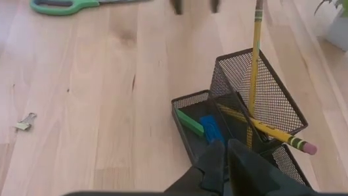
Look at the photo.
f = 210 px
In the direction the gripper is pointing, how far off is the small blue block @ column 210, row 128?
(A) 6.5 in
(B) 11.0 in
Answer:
A
